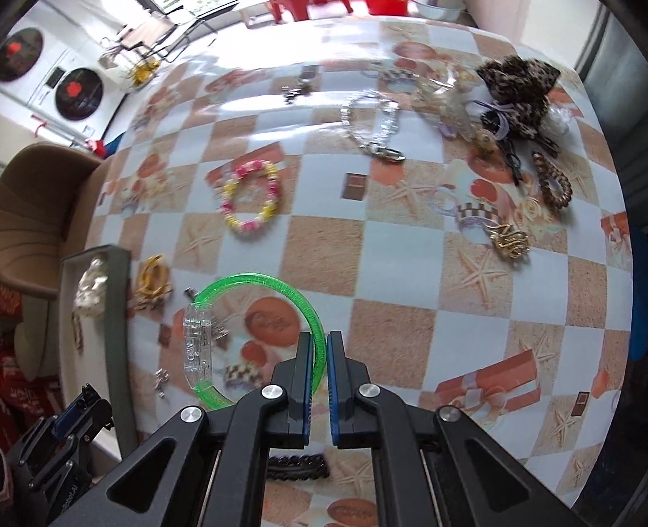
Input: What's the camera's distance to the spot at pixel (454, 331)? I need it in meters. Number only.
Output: 0.180
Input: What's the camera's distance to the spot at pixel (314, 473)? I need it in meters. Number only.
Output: 0.174
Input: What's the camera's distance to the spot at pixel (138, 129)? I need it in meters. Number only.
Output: 0.337
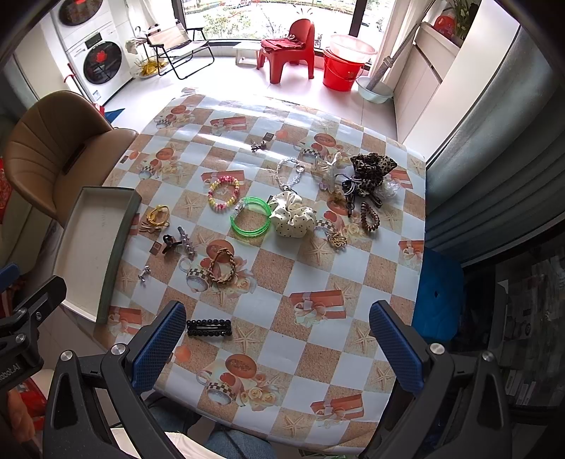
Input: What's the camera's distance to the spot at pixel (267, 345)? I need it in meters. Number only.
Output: 0.331
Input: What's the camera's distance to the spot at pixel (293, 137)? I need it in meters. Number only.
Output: 0.470
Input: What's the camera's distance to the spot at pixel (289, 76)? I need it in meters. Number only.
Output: 1.455
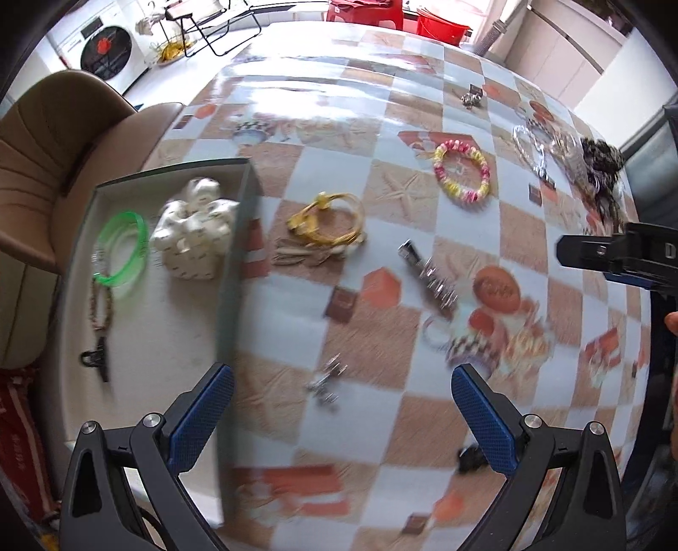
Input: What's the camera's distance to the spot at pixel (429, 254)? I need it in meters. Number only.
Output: 0.202
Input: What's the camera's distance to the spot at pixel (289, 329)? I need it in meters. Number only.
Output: 0.188
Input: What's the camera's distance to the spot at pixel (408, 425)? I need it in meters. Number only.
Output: 0.174
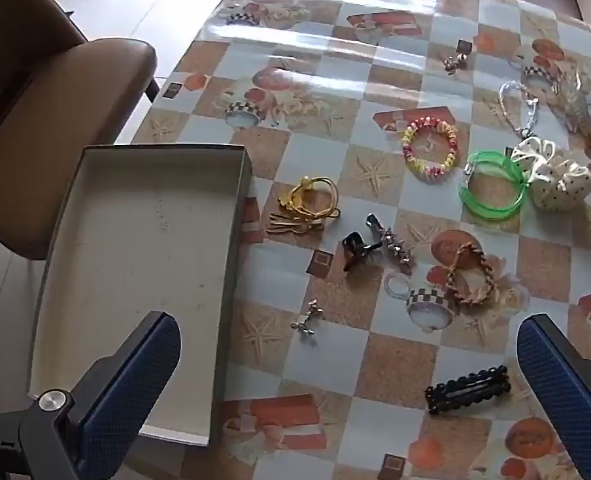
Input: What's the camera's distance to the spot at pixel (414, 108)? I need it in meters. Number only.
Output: 0.439
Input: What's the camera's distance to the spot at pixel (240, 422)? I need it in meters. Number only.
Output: 0.341
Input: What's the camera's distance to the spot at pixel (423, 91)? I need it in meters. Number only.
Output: 0.445
